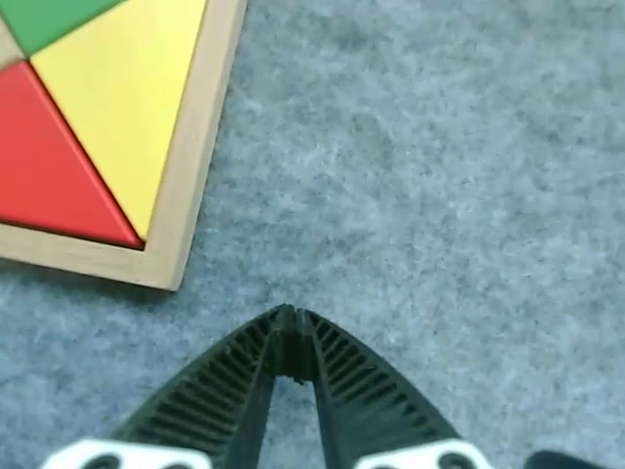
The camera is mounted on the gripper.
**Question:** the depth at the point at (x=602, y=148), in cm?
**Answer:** 14.2 cm

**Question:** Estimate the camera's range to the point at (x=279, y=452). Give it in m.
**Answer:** 0.128 m

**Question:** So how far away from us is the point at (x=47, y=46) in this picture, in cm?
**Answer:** 13.7 cm

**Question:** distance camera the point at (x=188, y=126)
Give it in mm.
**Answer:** 134 mm

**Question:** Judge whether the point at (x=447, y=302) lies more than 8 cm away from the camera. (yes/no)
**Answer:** yes

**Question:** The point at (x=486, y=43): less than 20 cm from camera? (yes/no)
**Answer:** yes

